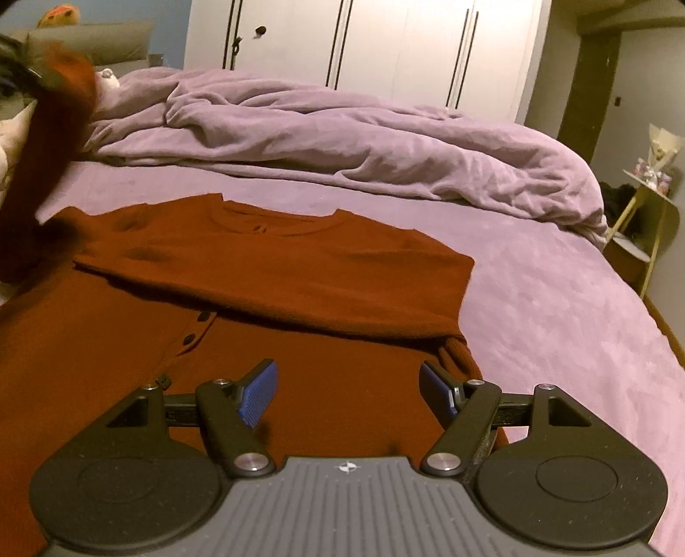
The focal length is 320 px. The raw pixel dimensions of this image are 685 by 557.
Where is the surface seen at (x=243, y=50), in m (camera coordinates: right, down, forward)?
(-0.710, -1.637, 1.835)

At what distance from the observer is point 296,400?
19.4cm

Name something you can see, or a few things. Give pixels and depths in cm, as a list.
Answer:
- rust-red cardigan (265,274): 30.5 cm
- purple bed (562,309): 33.7 cm

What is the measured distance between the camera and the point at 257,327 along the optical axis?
0.810 ft

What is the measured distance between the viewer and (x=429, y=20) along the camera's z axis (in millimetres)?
1528

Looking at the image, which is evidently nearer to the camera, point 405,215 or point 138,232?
point 138,232

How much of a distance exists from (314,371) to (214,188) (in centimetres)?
40.8

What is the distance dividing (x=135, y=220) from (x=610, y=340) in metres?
0.636

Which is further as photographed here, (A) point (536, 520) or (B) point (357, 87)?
(B) point (357, 87)

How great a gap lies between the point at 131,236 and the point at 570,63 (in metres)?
4.229

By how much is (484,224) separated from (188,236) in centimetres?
45.4

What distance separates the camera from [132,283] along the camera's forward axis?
26.3 centimetres

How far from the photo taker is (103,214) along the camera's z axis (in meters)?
0.375

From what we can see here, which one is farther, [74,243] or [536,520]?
[74,243]

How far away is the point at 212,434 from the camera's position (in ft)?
0.212

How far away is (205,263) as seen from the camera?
308 millimetres

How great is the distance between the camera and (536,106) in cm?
282.1

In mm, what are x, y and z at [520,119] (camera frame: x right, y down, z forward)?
(1172, -1064, 1739)
